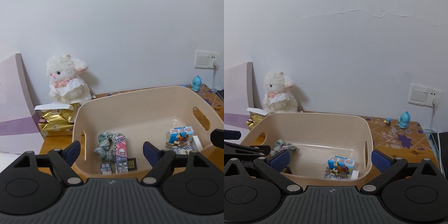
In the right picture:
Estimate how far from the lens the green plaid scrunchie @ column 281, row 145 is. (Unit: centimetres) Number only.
35.6
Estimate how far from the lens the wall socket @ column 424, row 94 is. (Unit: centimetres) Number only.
47.5
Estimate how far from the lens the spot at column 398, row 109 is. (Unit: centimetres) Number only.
54.2
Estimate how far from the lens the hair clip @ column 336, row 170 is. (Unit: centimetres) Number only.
29.6
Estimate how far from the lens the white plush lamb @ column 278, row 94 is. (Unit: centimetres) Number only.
49.7
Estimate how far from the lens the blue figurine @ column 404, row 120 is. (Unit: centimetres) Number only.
47.4
